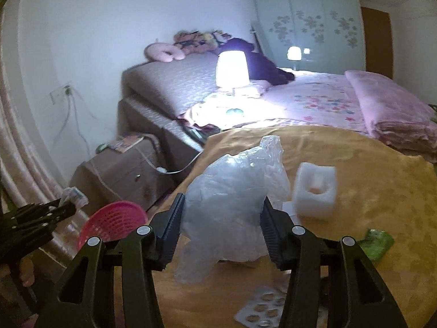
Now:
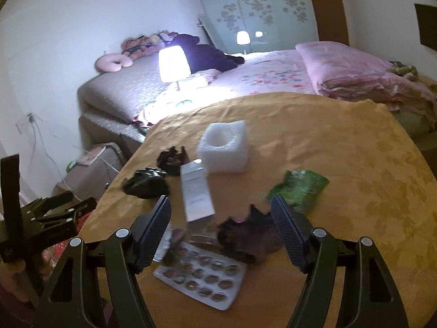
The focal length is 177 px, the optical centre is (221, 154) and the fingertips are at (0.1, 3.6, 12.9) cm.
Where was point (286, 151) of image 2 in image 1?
[361, 204]
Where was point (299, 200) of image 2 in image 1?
[375, 257]
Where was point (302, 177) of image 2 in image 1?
[380, 237]
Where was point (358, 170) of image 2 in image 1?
[410, 230]
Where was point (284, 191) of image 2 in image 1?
[363, 246]
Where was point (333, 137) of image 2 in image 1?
[396, 195]
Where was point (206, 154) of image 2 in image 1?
[302, 200]
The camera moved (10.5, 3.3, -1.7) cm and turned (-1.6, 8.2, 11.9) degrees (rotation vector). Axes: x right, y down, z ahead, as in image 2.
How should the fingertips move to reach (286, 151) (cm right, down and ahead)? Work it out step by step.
Match in image 1: (361, 204)
Lens distortion: too large to triangulate
Estimated depth ≈ 25.9 cm
Right of the camera ≈ 9.9 cm
Down from the camera ≈ -0.4 cm
From the fingertips = (right, down, depth) - fingertips = (9.9, -0.4, 25.9) - (0.1, 3.6, 12.9) = (9.8, -4.0, 13.0) cm
Would closing now pinch that exact spot? no
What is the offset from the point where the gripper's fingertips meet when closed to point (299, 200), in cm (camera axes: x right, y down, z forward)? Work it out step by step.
Match in image 1: (375, 257)
Lens distortion: too large to triangulate
Estimated depth ≈ 16.9 cm
Right of the camera ≈ 8.2 cm
Down from the camera ≈ 4.8 cm
From the fingertips = (right, down, depth) - fingertips = (8.2, 4.8, 16.9) - (0.1, 3.6, 12.9) = (8.1, 1.2, 4.0) cm
Would closing now pinch that exact spot? no
